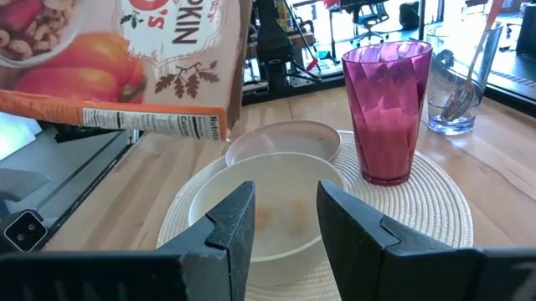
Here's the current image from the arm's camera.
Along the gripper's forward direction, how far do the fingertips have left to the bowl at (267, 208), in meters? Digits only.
0.160
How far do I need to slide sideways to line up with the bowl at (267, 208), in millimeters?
left 12
